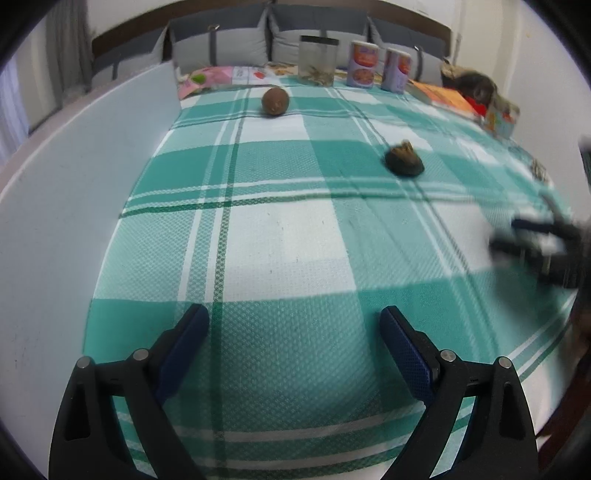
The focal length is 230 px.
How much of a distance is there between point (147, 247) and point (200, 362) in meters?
0.092

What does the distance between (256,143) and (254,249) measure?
0.137 metres

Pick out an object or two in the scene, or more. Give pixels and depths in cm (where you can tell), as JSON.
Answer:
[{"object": "small box", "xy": [502, 115]}, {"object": "green-and-white checked cloth", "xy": [281, 236], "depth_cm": 14.9}, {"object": "orange book", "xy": [443, 97], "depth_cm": 42.3}, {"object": "clear jar", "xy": [318, 61]}, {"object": "round brown fruit", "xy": [275, 100], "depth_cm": 25.4}, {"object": "white board", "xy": [92, 155]}]

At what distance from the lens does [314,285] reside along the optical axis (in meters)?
0.128

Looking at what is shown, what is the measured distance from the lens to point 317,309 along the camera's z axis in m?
0.119

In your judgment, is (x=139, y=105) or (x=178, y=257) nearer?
(x=178, y=257)

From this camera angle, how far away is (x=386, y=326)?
0.101m

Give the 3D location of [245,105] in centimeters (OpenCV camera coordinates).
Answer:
(-7.5, -22.0, 30.7)

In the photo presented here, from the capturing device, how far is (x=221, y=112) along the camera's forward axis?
0.292 metres

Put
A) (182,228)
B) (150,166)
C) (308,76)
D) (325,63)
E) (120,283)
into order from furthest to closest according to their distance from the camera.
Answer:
(308,76) → (325,63) → (150,166) → (182,228) → (120,283)

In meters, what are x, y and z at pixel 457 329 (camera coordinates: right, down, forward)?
(0.103, 0.053, 0.108)

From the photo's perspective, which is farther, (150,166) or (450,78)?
(450,78)

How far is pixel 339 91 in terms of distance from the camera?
37.6 centimetres

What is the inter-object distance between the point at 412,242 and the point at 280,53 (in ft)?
4.195

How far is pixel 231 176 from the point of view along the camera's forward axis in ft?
0.618

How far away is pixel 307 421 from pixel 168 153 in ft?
0.902

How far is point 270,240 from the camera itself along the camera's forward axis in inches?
5.79

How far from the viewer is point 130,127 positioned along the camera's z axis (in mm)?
164
